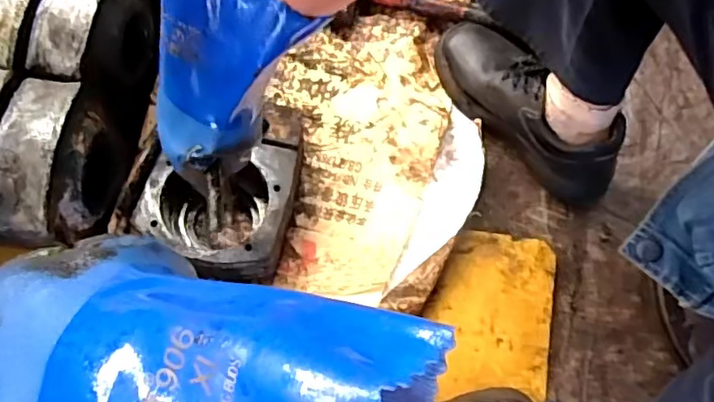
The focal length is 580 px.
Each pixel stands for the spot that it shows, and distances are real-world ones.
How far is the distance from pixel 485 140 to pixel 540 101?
4.16 inches

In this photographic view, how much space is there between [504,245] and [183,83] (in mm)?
444

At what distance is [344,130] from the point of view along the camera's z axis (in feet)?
2.391

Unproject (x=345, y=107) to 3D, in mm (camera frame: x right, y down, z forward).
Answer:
(-15, -118, 734)

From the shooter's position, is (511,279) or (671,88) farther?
(671,88)

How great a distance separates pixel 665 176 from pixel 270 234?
0.501 m

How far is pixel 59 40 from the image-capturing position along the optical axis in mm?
557

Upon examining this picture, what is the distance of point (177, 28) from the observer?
364 mm

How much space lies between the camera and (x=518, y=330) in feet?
2.248

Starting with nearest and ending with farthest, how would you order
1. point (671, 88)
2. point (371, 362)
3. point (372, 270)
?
point (371, 362), point (372, 270), point (671, 88)

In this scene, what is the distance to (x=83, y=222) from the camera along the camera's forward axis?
1.860 ft

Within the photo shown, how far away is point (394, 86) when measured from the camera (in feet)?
2.442

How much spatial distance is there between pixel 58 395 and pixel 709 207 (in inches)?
13.53

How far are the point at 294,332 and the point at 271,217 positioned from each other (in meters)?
0.469

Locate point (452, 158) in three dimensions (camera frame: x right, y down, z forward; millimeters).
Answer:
(118, -53, 746)

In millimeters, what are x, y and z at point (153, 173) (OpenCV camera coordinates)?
(-224, -30, 623)

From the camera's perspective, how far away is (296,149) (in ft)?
2.132

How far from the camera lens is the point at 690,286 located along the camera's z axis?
410mm

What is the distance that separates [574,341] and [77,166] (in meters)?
0.576

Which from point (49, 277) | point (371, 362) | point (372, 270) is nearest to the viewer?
point (371, 362)

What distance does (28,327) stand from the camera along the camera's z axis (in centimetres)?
18.7

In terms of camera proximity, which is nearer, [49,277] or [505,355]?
[49,277]

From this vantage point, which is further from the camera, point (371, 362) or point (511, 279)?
point (511, 279)
